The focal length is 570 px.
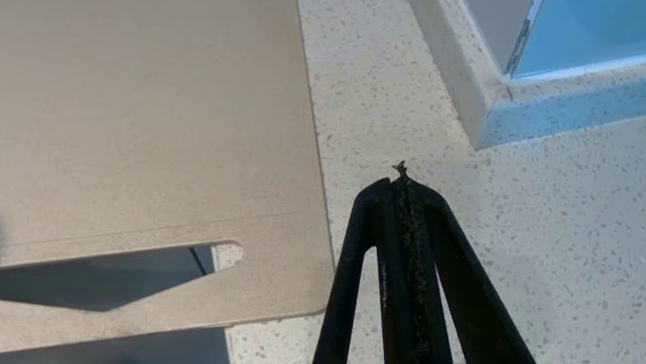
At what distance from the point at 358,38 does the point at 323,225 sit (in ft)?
0.51

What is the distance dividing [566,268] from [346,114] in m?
0.17

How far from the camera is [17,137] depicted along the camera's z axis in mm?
373

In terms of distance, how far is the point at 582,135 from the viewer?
368 mm

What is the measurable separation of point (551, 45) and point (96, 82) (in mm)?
291

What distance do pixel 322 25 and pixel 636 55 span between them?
0.21 meters

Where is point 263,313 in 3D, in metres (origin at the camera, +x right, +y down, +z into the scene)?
(-0.032, 0.071, 0.307)

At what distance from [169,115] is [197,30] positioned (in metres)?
0.08

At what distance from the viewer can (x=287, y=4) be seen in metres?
0.43

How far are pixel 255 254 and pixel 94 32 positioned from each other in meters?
0.21

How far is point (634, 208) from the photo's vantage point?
0.34 m

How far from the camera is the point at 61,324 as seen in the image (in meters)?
0.30

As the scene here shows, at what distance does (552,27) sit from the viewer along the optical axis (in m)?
0.31

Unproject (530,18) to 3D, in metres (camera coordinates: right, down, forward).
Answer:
(0.108, -0.085, 0.298)

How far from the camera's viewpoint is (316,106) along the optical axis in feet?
1.26

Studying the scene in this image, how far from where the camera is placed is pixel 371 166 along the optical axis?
35.8 centimetres

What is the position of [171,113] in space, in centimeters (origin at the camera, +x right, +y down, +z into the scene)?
(-9.9, -4.4, 38.0)

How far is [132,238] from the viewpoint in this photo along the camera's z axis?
333 mm
